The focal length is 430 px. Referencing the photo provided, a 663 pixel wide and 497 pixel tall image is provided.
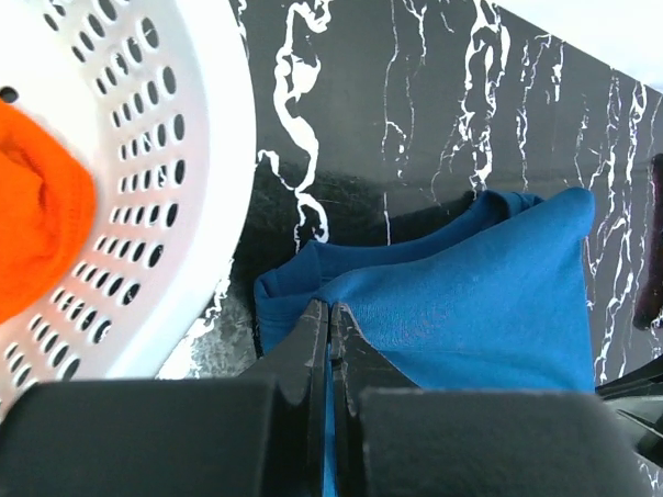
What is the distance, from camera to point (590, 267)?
1.199 feet

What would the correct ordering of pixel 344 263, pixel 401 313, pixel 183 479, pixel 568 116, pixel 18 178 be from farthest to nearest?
1. pixel 568 116
2. pixel 344 263
3. pixel 401 313
4. pixel 18 178
5. pixel 183 479

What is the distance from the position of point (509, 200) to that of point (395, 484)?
0.266 m

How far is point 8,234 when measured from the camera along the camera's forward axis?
13.3 cm

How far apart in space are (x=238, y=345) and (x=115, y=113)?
110mm

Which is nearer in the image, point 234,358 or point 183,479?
point 183,479

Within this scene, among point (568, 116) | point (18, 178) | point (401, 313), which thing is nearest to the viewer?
point (18, 178)

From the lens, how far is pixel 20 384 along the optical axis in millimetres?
119

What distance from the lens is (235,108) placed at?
0.103 meters

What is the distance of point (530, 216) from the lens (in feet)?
0.819

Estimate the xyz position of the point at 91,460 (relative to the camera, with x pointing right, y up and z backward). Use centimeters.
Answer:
(-1.7, -1.5, -3.0)

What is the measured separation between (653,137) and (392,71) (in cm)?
33.1

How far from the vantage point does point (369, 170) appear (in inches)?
9.15

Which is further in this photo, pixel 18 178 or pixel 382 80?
pixel 382 80

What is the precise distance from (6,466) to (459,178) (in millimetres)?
269

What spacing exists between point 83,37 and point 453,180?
20.4cm

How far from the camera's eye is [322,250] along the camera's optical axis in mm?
209

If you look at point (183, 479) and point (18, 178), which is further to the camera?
point (18, 178)

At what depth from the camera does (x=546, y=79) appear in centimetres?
31.1

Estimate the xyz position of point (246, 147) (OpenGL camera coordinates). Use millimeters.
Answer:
(-21, 25, -105)

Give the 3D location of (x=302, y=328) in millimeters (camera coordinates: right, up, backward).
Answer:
(-8, -22, -116)

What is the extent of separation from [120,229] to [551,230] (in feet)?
0.742

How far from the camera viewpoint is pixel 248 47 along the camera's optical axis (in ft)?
0.631
